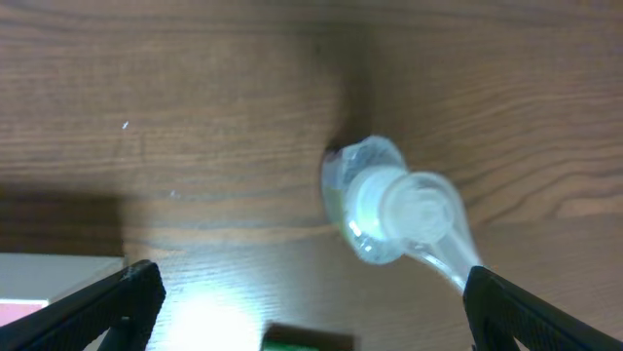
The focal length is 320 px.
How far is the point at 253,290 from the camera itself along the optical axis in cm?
28.8

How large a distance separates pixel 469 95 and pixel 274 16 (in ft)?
0.656

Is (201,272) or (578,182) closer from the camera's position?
(201,272)

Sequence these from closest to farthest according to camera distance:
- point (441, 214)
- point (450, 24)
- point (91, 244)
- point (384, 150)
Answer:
point (441, 214) < point (384, 150) < point (91, 244) < point (450, 24)

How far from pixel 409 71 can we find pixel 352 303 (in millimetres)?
226

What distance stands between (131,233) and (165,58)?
0.158m

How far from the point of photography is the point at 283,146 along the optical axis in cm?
28.9

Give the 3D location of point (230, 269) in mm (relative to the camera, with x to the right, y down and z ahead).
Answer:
(-71, 87, 286)

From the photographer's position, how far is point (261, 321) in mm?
289

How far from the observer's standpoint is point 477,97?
30.6cm

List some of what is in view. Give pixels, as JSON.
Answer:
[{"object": "soap box", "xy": [306, 340]}]

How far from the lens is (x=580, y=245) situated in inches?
12.53

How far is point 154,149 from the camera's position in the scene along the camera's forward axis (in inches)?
10.97

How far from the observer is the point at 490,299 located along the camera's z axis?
81 mm

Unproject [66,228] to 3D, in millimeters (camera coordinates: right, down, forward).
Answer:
(-211, 48, 272)

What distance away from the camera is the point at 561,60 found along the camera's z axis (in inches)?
12.35

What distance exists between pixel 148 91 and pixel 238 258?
0.169 meters

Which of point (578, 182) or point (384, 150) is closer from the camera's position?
point (384, 150)
